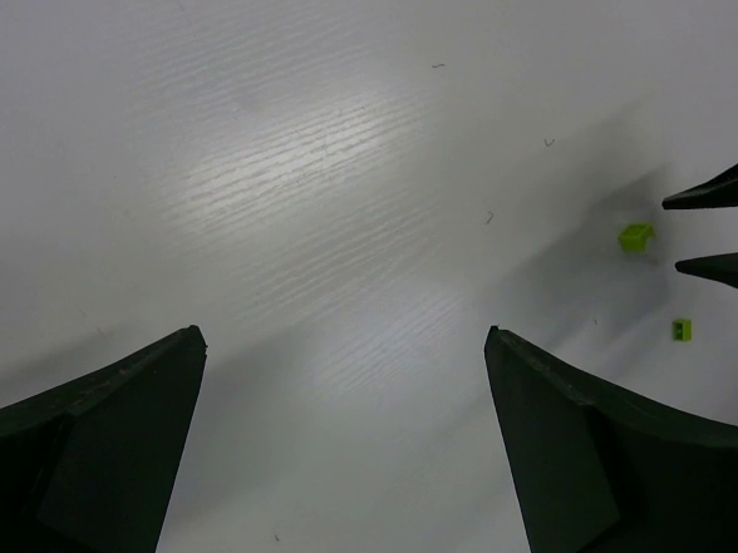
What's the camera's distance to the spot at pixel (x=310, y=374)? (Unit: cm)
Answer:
23.8 cm
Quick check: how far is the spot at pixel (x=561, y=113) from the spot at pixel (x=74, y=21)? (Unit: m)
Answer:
0.262 m
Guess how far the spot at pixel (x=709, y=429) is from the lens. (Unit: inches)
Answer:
2.9 in
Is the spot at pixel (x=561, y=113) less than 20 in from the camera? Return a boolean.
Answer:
true
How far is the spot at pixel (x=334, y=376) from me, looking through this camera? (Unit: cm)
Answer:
24.4 cm
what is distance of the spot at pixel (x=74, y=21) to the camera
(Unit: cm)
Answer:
18.5 cm
